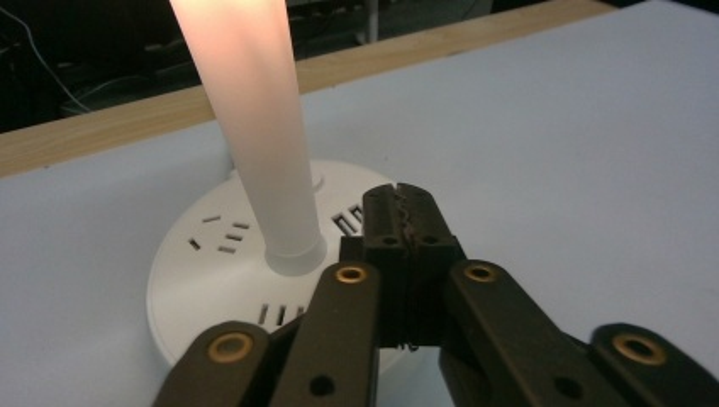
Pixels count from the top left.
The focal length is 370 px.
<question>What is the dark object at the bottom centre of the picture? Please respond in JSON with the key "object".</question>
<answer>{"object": "robotic gripper"}</answer>
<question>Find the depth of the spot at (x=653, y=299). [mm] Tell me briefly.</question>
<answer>Maybe 162 mm.</answer>
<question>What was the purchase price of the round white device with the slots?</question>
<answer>The photo cannot show this.</answer>
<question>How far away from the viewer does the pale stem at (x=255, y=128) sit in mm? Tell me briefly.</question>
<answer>94 mm from the camera.</answer>
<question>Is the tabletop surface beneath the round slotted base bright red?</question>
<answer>No, the tabletop surface is a pale bluish white rather than bright red.</answer>
